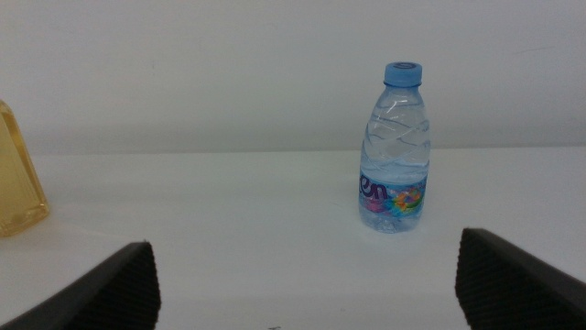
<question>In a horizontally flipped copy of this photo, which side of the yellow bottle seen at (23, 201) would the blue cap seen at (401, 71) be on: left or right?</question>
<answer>left</answer>
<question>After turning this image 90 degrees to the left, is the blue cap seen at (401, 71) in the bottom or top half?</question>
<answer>top</answer>
